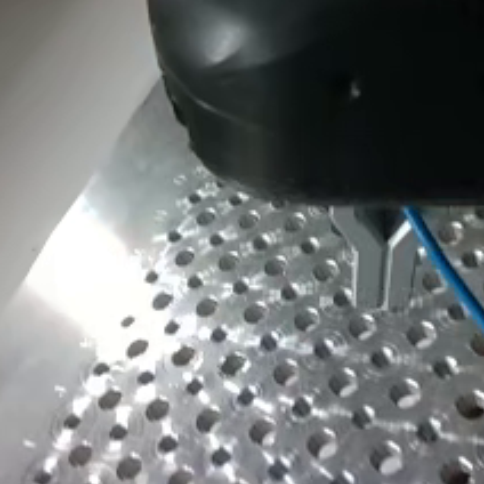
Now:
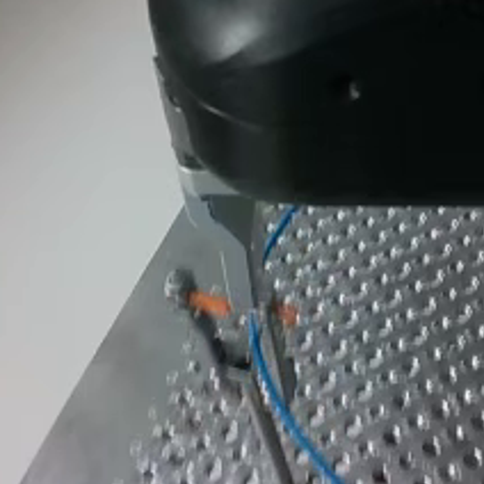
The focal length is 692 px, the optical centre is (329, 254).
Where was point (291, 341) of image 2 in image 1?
hidden
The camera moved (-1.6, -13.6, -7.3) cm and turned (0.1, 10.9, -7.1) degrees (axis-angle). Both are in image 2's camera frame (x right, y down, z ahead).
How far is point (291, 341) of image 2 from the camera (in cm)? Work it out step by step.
Match in image 1: hidden, so can't triangulate
Depth by eye ~ 38.1 cm
